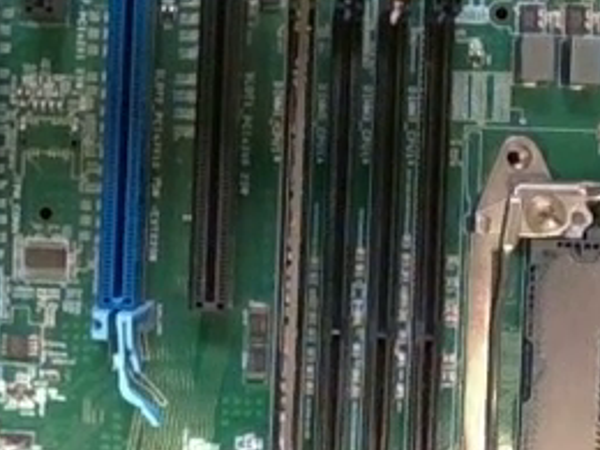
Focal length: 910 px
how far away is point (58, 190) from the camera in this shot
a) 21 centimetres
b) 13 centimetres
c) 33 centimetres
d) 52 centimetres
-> a
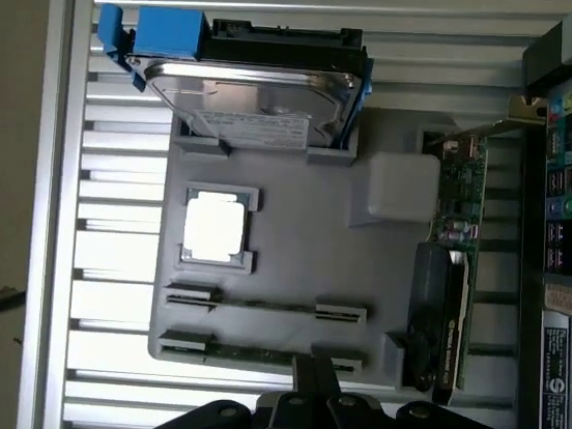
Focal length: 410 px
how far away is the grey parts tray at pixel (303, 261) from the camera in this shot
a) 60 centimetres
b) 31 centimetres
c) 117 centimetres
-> b
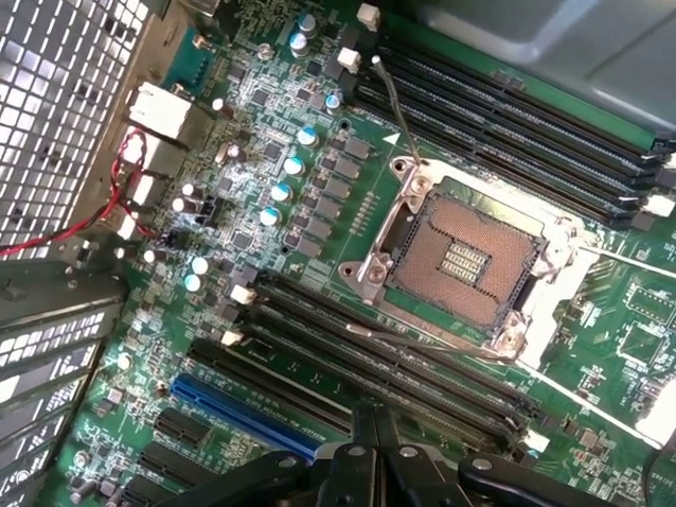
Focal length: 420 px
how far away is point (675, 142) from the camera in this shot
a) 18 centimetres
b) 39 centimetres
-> a
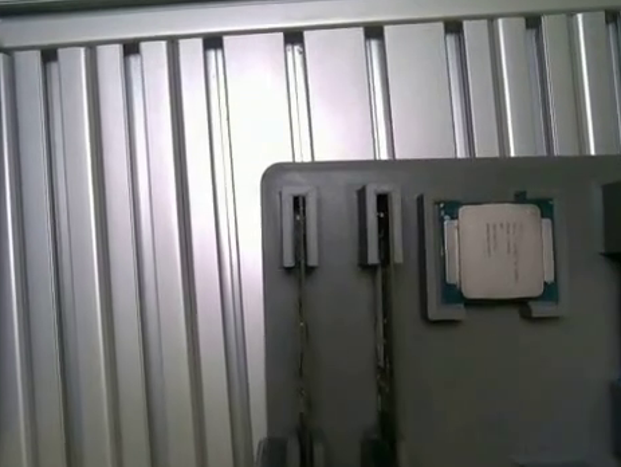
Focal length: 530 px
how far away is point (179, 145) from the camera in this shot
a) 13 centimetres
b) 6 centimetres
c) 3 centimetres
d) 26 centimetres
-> d
